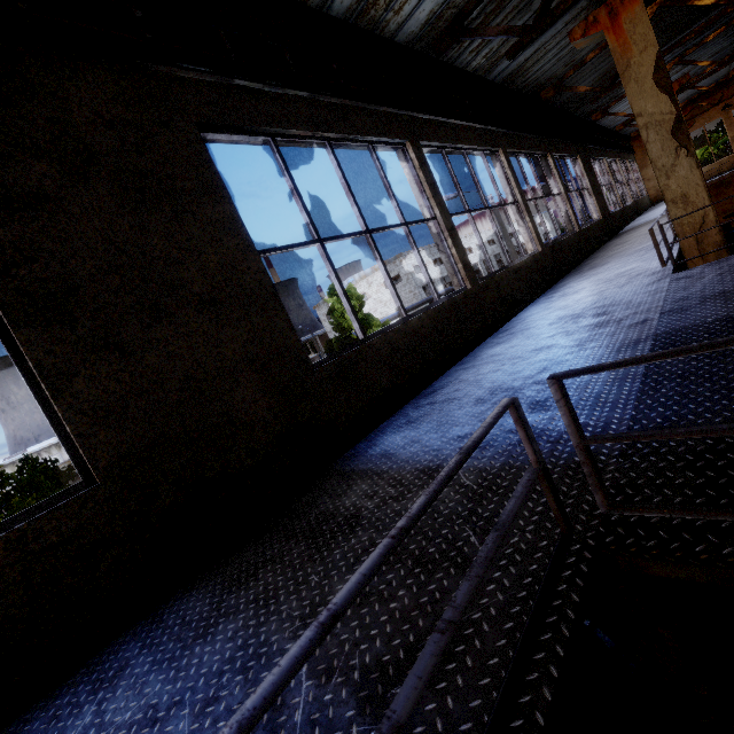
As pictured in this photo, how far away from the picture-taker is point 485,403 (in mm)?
3369

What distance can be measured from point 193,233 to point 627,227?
1994 centimetres

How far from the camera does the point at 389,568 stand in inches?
70.4

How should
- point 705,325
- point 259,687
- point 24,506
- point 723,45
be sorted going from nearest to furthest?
point 259,687 → point 705,325 → point 24,506 → point 723,45

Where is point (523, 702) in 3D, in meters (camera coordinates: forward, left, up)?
(1.01, -0.43, -0.92)

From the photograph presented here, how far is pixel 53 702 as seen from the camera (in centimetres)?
198

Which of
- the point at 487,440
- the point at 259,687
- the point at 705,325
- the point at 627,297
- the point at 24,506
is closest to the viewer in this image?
the point at 259,687

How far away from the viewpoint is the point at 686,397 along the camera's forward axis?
2.04 metres

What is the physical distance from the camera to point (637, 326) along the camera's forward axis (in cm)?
351

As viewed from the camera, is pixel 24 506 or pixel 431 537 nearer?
pixel 431 537

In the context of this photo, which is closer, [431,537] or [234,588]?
[431,537]

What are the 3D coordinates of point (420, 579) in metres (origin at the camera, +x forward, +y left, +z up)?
(1.62, -0.24, -0.94)

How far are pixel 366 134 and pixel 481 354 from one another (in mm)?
3606

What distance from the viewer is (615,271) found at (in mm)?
7062

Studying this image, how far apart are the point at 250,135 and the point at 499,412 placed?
4.23 metres

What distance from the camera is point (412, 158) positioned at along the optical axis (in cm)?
615

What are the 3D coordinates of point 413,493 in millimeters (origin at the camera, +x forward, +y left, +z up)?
(2377, -301, -821)

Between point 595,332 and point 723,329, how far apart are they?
1.31 m

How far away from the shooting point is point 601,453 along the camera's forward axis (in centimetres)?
190

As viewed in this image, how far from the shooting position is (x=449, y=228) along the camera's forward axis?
6.30m

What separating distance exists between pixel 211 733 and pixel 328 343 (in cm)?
2715

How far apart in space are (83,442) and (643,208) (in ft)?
103

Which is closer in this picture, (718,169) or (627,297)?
(627,297)
